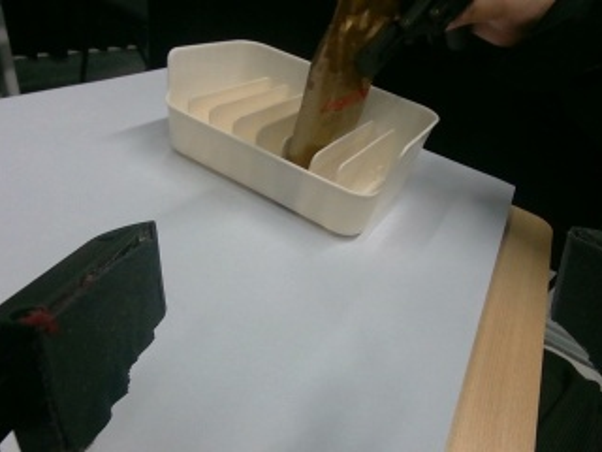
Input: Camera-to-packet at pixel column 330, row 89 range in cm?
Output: 32.0cm
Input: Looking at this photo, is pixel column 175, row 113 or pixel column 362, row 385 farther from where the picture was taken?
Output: Pixel column 175, row 113
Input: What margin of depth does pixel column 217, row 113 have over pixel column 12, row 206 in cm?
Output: 6.3cm
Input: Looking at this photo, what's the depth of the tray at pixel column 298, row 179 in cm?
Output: 33.3cm
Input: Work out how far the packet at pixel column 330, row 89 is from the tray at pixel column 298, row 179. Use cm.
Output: 7.6cm
